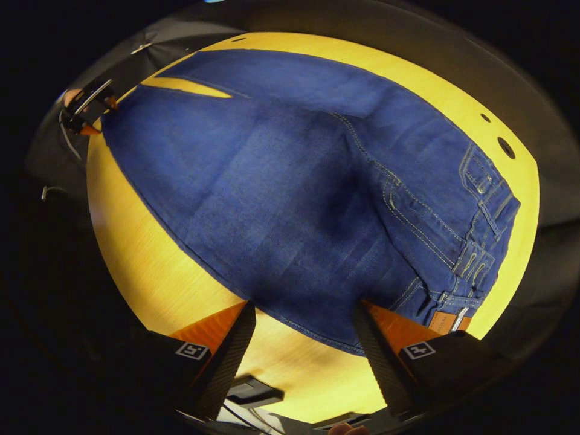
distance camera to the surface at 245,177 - 17.6 centimetres
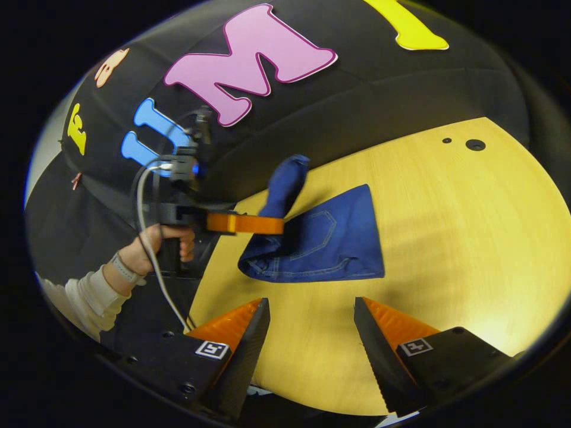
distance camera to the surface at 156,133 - 49.1 centimetres
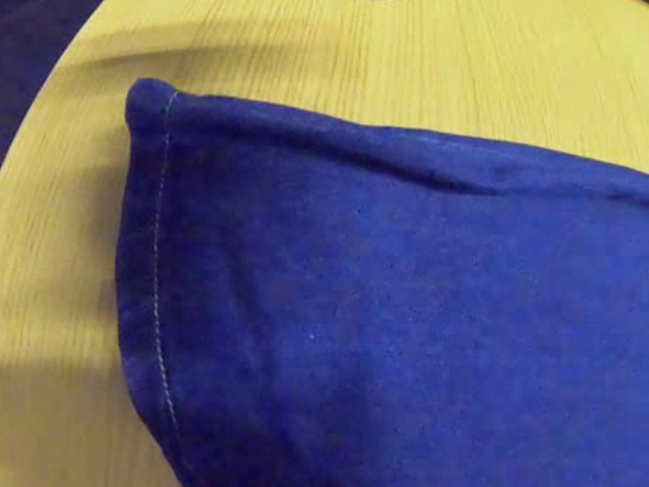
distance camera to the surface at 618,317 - 15.7 centimetres
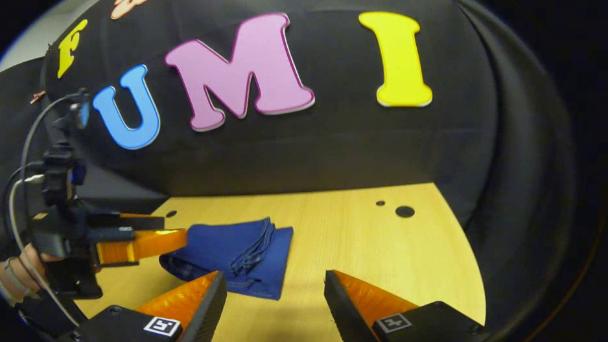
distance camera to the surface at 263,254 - 43.2 centimetres
